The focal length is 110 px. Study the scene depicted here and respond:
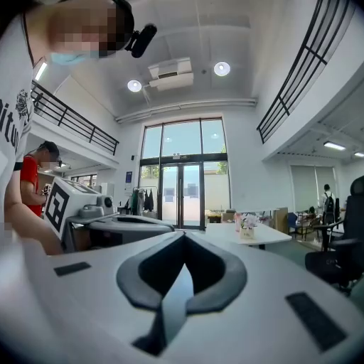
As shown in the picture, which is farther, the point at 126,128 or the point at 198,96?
the point at 126,128

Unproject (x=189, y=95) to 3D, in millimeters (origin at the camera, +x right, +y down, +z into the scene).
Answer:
(285, -3663, 3795)

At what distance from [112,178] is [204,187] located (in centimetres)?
385.7

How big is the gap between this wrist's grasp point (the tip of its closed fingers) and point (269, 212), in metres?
3.87

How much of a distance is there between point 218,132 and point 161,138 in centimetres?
239.0

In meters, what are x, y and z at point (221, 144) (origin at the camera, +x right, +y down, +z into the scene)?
(1.544, -1.449, 3.843)

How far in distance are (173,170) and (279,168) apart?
3.90 meters

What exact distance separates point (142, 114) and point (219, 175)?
4.11 metres

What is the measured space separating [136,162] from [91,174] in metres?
2.97

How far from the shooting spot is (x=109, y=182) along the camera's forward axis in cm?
423.3

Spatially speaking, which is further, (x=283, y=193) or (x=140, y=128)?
(x=140, y=128)

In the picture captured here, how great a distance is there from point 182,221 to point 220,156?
2.77 meters

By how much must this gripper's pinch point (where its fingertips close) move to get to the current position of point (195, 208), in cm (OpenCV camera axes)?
(49.2, 90.5, 363.4)

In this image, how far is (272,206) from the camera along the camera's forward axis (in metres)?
2.86

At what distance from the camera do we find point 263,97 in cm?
254.0

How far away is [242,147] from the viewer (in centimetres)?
337.0

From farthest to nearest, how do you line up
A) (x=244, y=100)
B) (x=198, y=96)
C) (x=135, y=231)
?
(x=198, y=96) → (x=244, y=100) → (x=135, y=231)

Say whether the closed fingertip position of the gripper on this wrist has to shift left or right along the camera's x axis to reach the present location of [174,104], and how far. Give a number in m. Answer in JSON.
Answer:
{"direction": "left", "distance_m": 0.317}

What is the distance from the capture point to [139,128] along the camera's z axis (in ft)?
14.34

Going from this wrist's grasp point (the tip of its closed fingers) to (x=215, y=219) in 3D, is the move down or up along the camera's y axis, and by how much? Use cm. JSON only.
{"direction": "down", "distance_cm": 116.4}

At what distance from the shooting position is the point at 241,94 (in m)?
3.35

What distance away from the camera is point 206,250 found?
7.7 cm

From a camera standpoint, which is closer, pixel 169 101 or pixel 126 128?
pixel 169 101

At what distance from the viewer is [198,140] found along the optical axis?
4.07 meters

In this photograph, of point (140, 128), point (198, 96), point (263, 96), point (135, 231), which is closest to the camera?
point (135, 231)

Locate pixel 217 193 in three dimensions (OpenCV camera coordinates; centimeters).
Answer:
(124.2, 41.8, 365.4)

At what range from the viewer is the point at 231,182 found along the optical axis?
10.973ft
